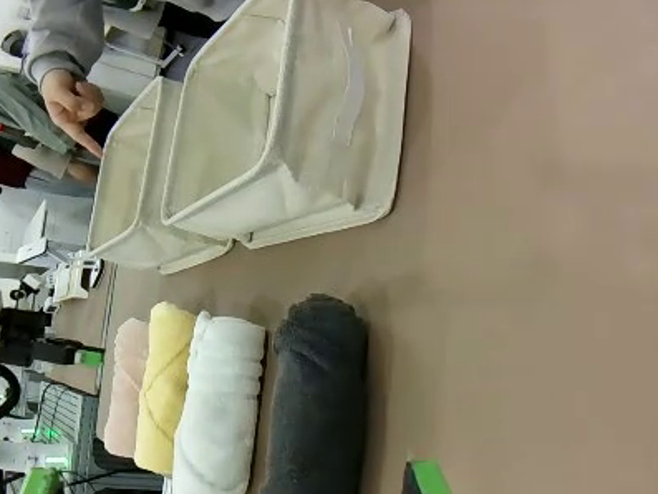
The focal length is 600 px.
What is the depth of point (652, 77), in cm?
29.4
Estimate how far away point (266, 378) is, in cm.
65.8
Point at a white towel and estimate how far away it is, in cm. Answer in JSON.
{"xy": [219, 418], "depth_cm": 62.4}
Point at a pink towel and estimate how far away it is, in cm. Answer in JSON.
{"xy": [131, 340], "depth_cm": 92.2}
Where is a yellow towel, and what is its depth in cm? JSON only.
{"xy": [171, 324], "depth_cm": 78.6}
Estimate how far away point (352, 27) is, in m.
0.510
